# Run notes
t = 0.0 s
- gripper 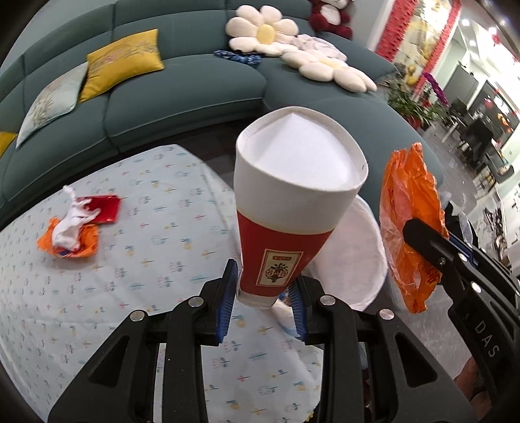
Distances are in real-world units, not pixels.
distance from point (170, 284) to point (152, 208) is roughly 133 millimeters
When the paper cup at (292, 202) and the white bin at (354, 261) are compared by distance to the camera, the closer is the paper cup.
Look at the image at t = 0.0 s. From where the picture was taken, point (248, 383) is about 195 millimeters away.
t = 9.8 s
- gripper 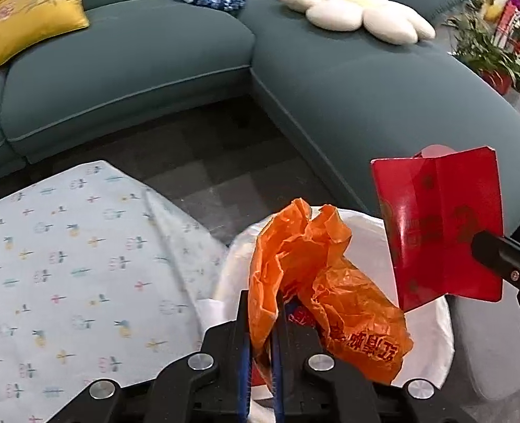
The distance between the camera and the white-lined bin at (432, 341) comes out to 288 millimeters.
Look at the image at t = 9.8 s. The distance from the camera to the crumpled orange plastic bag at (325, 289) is 115 millimeters.
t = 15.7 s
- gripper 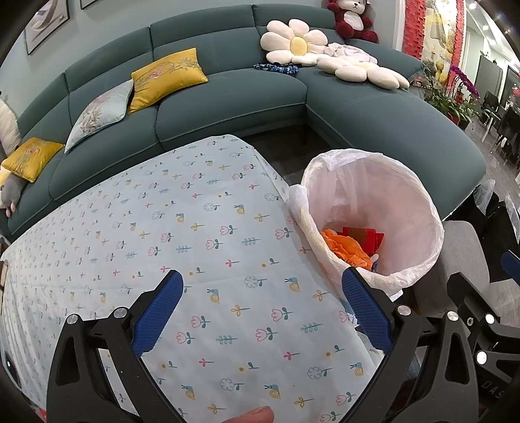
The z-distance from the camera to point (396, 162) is 305 millimeters.
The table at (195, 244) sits 271 millimeters from the camera.
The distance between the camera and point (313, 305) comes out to 209 millimeters.
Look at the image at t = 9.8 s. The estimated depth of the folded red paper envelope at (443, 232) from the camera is 167 millimeters.
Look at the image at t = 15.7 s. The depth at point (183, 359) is 175 millimeters.
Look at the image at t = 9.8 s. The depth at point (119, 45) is 668 millimeters.
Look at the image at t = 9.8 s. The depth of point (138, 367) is 257 millimeters.
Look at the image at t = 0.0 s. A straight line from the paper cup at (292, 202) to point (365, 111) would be 841 millimeters long.
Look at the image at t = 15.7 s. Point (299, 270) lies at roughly 237 millimeters from the camera.
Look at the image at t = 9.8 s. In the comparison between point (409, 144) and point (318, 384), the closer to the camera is point (318, 384).
